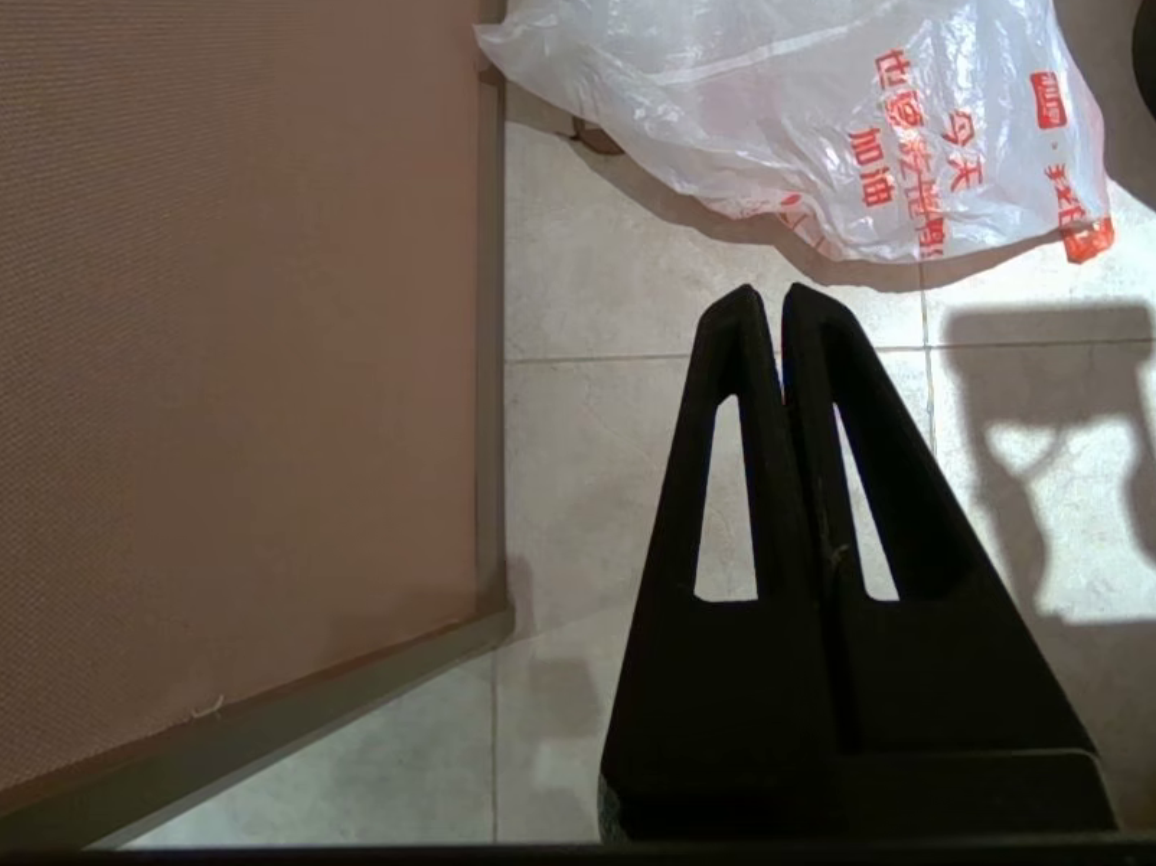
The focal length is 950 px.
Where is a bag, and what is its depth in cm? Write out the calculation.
Location: (787, 13)
Edges: (480, 45), (1064, 45)
Apparent size = 1064 − 480 = 584 px
Physical size ≈ 37.9 cm
Distance from the camera = focal length × physical size ÷ apparent size = 950 × 37.9 ÷ 584 = 61.7 cm
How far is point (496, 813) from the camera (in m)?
0.625
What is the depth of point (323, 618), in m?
0.416
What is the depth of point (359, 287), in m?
0.461
